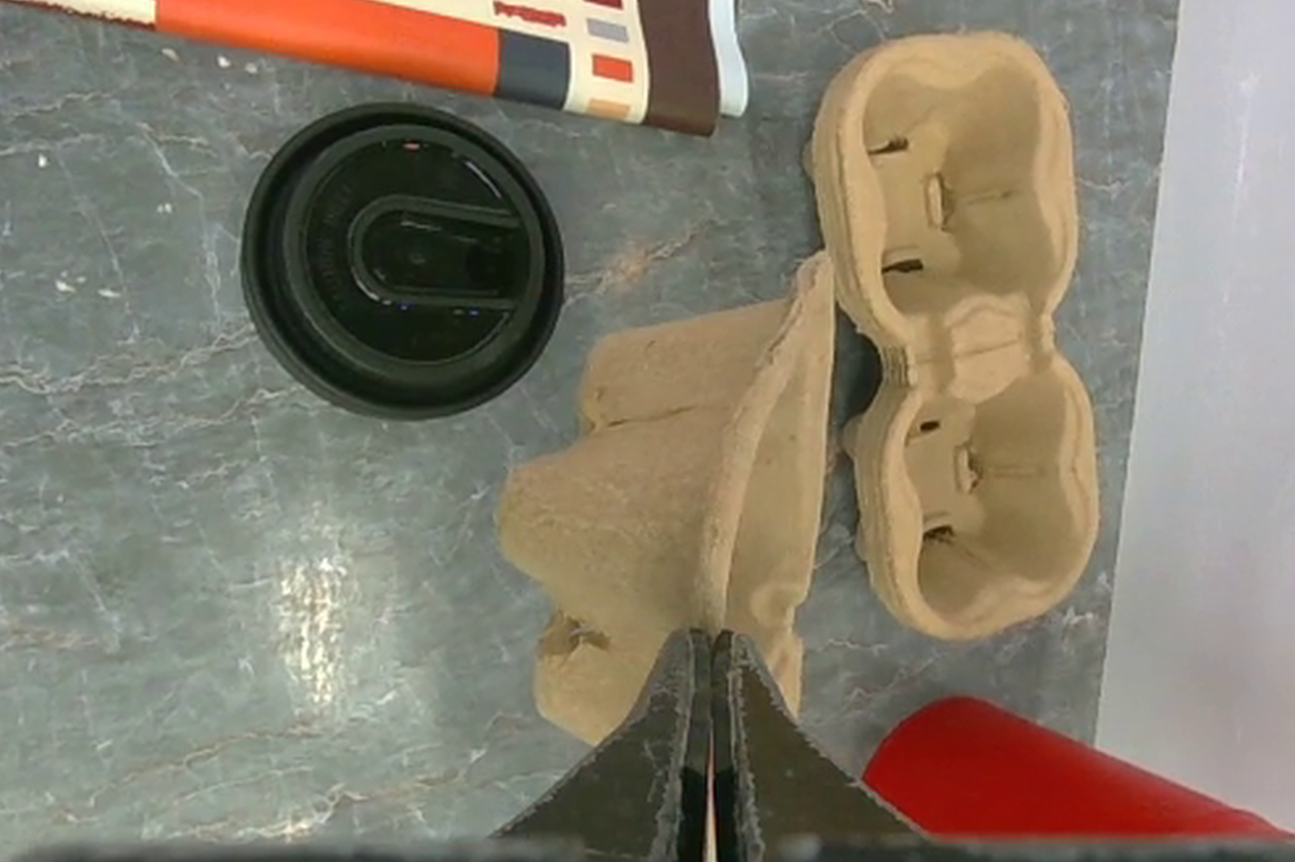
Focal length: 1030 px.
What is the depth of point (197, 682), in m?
0.31
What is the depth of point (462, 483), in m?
0.34
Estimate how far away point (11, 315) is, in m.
0.27
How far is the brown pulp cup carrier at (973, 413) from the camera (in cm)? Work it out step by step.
Real size ≈ 21.1 cm
Edges: (925, 39), (1001, 626)
Size in the image = √((1001 - 925)² + (626 - 39)²) = 592 px
Distance = focal length × real size / size in the image = 1030 × 21.1 / 592 = 36.7 cm
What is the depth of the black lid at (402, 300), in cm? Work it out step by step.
Real size ≈ 8.8 cm
Edges: (402, 106), (402, 417)
Size in the image = 417 - 106 = 311 px
Distance = focal length × real size / size in the image = 1030 × 8.8 / 311 = 29.1 cm
